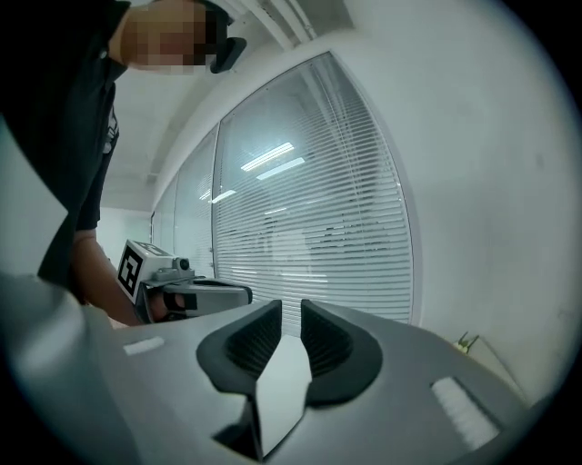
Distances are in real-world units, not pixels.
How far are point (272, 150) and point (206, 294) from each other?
76.4 cm

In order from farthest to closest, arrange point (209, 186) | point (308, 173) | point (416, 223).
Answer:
point (209, 186) > point (308, 173) > point (416, 223)

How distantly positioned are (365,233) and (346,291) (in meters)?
0.223

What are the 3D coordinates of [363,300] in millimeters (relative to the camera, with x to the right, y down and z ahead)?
(264, 251, 436)

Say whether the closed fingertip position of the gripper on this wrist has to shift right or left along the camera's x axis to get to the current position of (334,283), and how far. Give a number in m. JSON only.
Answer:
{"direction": "right", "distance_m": 0.175}

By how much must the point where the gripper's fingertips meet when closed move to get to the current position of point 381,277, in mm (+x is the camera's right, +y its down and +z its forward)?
(325, 109, 311)

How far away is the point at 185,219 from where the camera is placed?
4.132 feet

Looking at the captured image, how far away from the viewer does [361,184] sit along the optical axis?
0.472 m

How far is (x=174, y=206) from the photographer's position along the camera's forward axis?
5.111 ft

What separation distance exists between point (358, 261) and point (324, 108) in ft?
2.442

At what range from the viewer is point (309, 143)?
581mm

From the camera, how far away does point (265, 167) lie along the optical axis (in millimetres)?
703

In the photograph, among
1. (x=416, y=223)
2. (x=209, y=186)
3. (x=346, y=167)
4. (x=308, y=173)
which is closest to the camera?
(x=416, y=223)

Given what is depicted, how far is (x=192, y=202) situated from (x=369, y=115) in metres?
1.535

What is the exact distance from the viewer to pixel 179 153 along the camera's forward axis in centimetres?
166.9

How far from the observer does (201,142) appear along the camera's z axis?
1237 mm

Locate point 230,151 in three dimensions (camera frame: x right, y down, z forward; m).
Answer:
(-0.452, -0.604, 0.898)

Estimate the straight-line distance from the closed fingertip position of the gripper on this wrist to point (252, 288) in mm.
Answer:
692

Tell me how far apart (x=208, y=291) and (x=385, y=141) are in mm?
703

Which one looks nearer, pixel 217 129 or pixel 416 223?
pixel 416 223

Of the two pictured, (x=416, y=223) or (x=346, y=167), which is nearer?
(x=416, y=223)

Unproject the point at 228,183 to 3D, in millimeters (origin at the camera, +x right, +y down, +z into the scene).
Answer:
(-426, -333, 868)

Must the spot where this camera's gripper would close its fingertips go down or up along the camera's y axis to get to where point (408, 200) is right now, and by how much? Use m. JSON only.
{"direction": "up", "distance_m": 0.163}

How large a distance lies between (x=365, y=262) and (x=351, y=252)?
5.9 centimetres

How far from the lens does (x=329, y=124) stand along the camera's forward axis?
53.8 cm

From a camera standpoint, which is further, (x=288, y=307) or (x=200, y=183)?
(x=200, y=183)

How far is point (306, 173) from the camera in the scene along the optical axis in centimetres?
58.5
